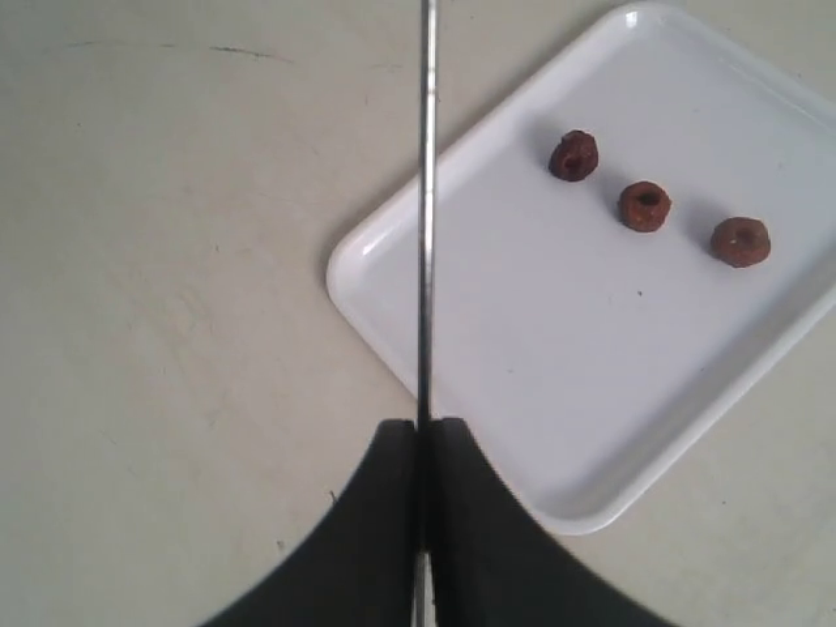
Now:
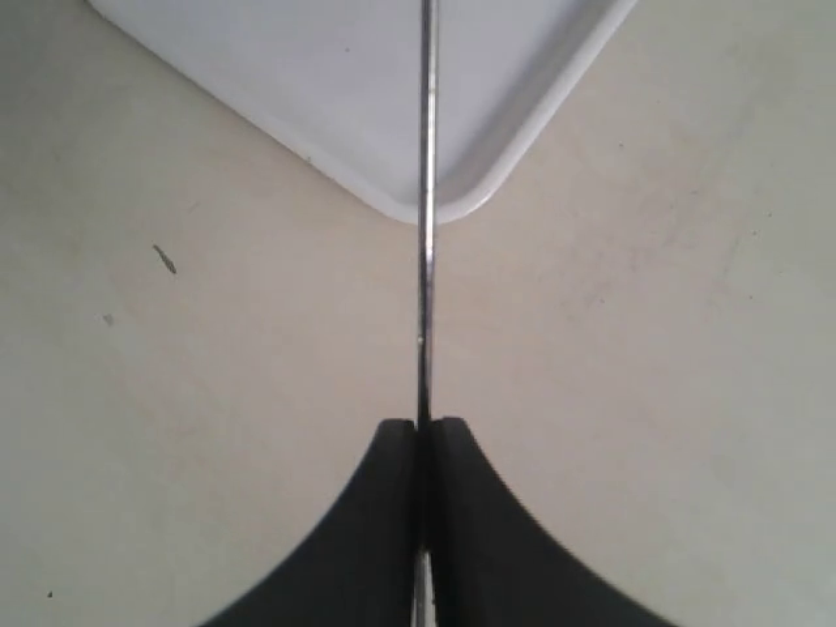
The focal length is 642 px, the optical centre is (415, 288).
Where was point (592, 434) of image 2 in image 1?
out of view
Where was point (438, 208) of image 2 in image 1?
[566, 519]
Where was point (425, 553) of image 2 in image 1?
on the gripper
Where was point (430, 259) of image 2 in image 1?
hidden
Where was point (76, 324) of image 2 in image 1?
[257, 541]
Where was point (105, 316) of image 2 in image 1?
[281, 540]
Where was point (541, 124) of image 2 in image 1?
[661, 472]
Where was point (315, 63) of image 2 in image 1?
[486, 377]
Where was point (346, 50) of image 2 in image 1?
[512, 373]
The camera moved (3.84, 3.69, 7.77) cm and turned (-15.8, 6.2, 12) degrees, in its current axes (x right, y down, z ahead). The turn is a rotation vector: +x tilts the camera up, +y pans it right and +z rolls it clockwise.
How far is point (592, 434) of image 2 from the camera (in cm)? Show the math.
In image 1: out of view, so can't triangulate
Depth ≈ 22.7 cm
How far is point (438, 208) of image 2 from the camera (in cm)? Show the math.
In image 1: (566, 519)
Lens distortion: small
Without the rotation = (566, 519) rotated by (15.8, -6.2, -12) degrees = (512, 305)
Disparity in y = 305 - 208 = 97 px
Pixels from centre = 305 - 288 = 17 px
Depth = (focal length × move down - pixels from centre × move ahead) / disparity = (642 × 3.69 - 17 × 7.77) / 97 = (2368.98 - 132.09) / 97 = 2236.89 / 97 = 23.1 cm
